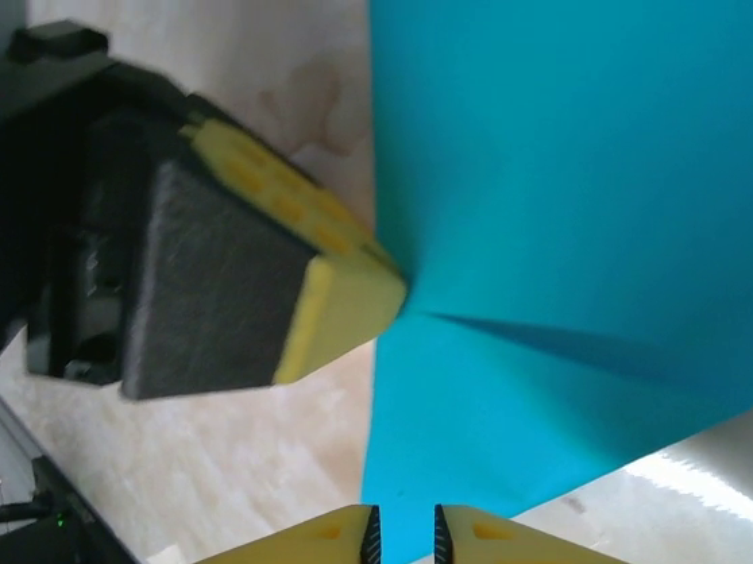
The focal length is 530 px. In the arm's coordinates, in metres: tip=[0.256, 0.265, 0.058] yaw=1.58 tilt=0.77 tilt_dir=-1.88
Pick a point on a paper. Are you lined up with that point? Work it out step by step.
Paper: pixel (580, 203)
Going straight down, the gripper lands at: (539, 444)
Error right in the image ~ 0.007 m
Error up in the image ~ 0.056 m
Image right, in the arm's axes = (cos(yaw), sin(yaw)) = (cos(1.58), sin(1.58)) = (-0.009, 1.000)
Image up, in the arm's axes = (-sin(yaw), cos(yaw)) = (-1.000, -0.009)
Move = error right * image right + error up * image up = 0.007 * (-0.009, 1.000) + 0.056 * (-1.000, -0.009) = (-0.056, 0.006) m
Goal = tip + move = (0.256, 0.265) + (-0.056, 0.006) = (0.200, 0.271) m
Length of the move = sqrt((-0.056)**2 + 0.006**2) = 0.056 m
Lined up (within 0.02 m)? 0.056 >= 0.02, so no
